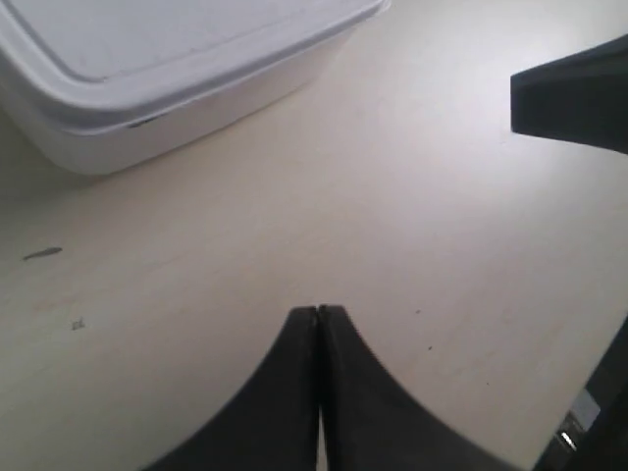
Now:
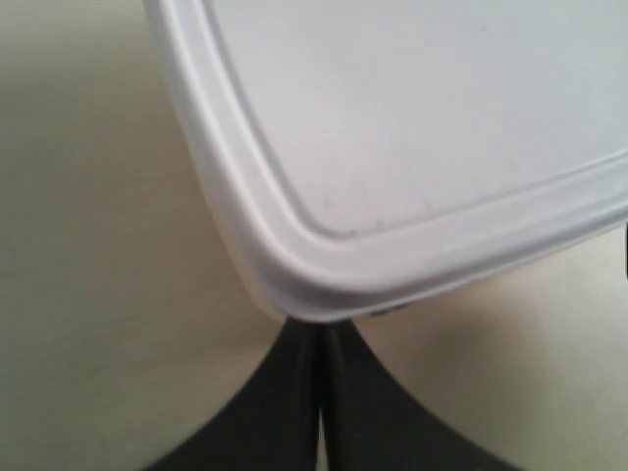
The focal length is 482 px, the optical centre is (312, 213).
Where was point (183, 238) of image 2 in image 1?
out of view
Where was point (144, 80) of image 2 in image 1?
out of view
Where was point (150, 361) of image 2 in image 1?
out of view
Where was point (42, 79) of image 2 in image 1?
out of view
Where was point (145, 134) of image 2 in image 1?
out of view
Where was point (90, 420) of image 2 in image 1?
out of view
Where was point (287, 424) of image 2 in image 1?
on the gripper
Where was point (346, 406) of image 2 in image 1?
on the gripper
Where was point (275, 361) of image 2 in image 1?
on the gripper
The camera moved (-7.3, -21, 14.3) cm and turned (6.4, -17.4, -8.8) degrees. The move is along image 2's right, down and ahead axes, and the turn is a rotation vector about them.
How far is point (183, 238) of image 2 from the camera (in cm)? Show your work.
Match in image 1: out of view, so can't triangulate
Depth ≈ 16.3 cm
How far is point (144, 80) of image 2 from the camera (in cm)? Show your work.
Match in image 1: out of view, so can't triangulate
Depth ≈ 18.6 cm
